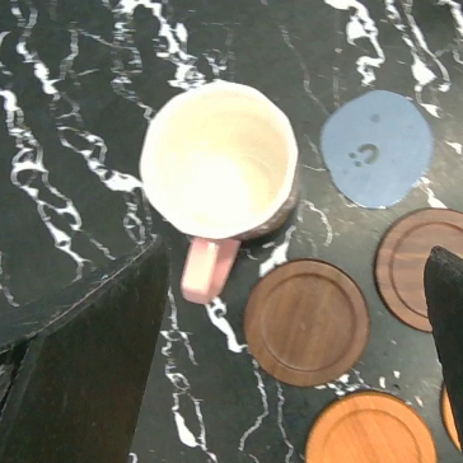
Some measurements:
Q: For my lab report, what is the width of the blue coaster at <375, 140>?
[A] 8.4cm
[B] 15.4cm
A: [A] 8.4cm
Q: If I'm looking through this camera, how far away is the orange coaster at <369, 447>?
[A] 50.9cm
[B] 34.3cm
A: [B] 34.3cm
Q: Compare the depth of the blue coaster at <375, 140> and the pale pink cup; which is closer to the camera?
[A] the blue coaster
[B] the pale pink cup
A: [B] the pale pink cup
